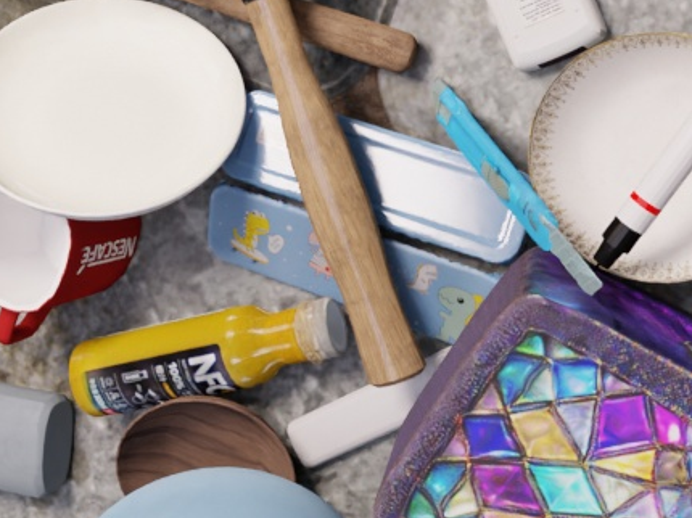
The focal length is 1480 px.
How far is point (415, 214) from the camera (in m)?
0.918
